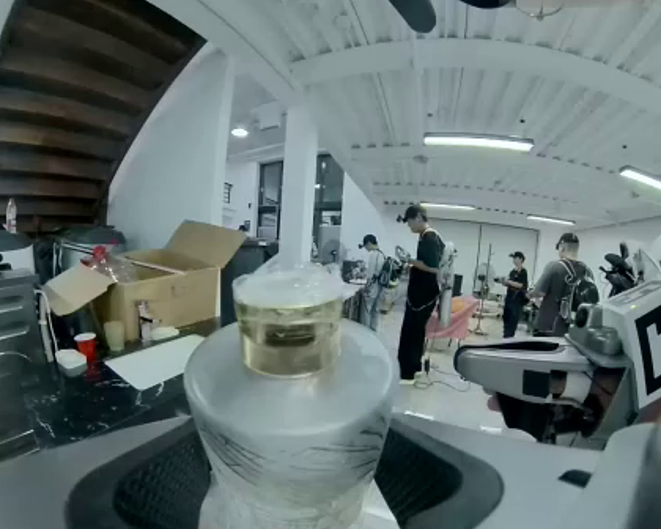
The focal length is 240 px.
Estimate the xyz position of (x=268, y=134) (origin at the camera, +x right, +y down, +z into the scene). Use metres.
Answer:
(-1.862, -4.178, 7.042)

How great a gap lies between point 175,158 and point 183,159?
0.375 feet

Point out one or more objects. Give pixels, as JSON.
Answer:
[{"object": "bottle", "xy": [288, 418]}]

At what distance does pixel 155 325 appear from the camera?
2.786ft

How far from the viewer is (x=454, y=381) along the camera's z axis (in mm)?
2458

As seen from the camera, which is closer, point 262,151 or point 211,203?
point 211,203

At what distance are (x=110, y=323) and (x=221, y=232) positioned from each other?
82.5 cm

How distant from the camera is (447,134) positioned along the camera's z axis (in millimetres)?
2342

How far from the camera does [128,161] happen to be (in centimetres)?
179.4

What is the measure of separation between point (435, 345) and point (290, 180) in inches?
126.77

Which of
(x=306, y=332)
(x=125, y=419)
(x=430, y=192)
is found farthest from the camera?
(x=430, y=192)

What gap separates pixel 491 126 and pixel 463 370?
343.4 cm

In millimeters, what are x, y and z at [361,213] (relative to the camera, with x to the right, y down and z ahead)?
(838, -1394, 6500)

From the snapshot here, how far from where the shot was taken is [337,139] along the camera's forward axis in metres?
3.184

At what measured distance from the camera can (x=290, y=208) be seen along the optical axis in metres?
2.190

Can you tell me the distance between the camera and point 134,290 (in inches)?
29.67

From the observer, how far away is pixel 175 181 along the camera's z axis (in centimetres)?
152.3

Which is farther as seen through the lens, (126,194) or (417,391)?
(417,391)
